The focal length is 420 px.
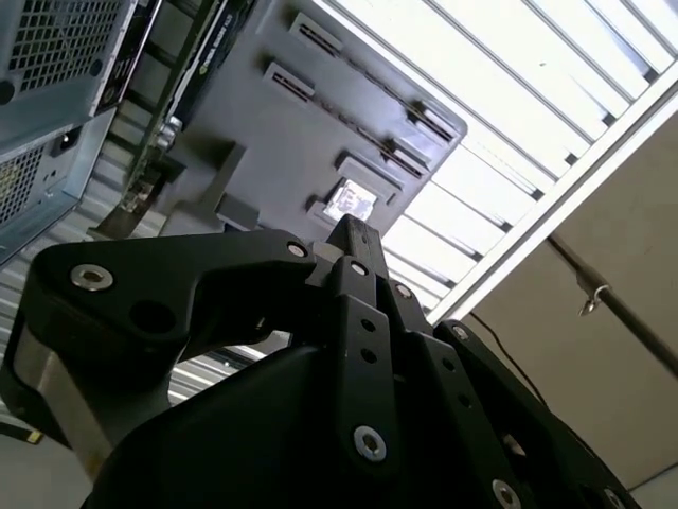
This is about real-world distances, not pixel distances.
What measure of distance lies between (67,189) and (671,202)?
153.7cm

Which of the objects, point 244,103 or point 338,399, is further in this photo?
point 244,103

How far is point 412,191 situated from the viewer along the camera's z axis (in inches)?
14.33

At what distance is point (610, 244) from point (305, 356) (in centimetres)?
152.2

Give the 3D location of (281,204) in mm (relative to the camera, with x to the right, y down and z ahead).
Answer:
(-49, -43, 366)

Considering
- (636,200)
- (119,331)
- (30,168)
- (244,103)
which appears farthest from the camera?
(636,200)

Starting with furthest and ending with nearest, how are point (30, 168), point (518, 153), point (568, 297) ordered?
1. point (568, 297)
2. point (518, 153)
3. point (30, 168)

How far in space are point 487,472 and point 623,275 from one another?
1626mm

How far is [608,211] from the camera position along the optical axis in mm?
1261

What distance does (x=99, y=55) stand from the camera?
0.242 meters

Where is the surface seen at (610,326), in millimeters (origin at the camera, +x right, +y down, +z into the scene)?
(1054, 280, 1604)

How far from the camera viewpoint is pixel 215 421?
6.2cm

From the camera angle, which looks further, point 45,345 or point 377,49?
point 377,49

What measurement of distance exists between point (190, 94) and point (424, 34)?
176 mm

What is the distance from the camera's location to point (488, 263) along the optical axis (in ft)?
1.360

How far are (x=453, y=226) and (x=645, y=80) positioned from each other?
188mm

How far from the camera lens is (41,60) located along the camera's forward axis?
19.0 centimetres

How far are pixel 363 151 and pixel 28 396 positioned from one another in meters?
0.302

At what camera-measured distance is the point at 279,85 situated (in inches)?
11.67

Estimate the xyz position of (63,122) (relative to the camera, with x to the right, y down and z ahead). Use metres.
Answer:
(-0.161, -0.077, 0.243)

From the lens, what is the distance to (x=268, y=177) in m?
0.353

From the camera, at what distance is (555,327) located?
1593 millimetres

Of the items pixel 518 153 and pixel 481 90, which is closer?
pixel 481 90
